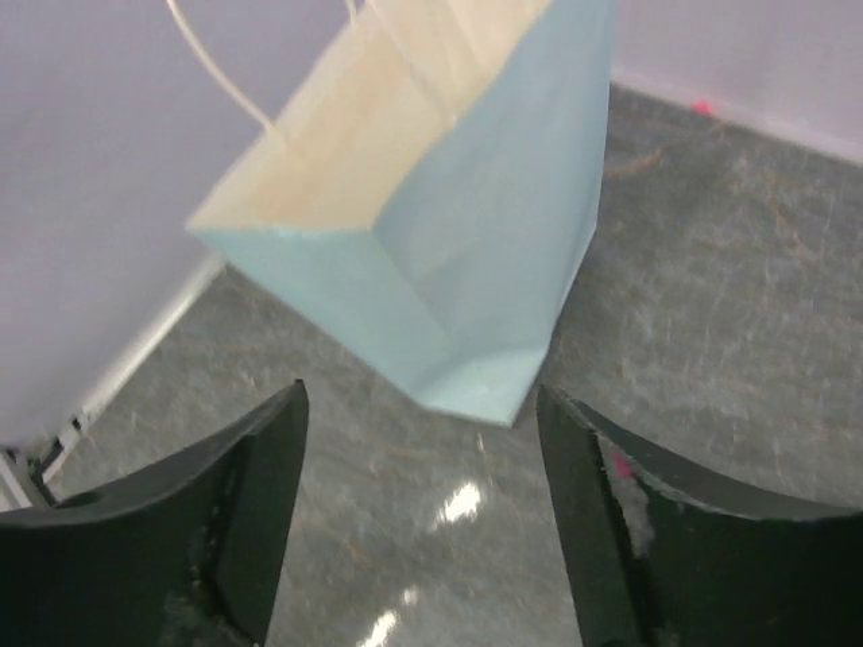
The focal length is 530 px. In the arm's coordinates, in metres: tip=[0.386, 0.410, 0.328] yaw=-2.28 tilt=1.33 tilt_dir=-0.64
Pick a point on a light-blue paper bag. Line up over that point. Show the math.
Light-blue paper bag: pixel (414, 202)
Where the gripper would land: (530, 516)
Error right in the picture: about -0.022 m
Error up in the picture: about 0.122 m
Picture right, in the arm's axes = (cos(yaw), sin(yaw)) = (cos(-2.28), sin(-2.28)) = (-0.651, -0.759)
Picture up, in the arm's axes = (-sin(yaw), cos(yaw)) = (0.759, -0.651)
Move = error right * picture right + error up * picture up = -0.022 * (-0.651, -0.759) + 0.122 * (0.759, -0.651) = (0.107, -0.063) m
Goal = tip + move = (0.386, 0.410) + (0.107, -0.063) = (0.493, 0.347) m
Distance to move = sqrt(0.107^2 + (-0.063)^2) = 0.124 m
Lined up to begin with (within 0.02 m)? 0.124 >= 0.02, so no
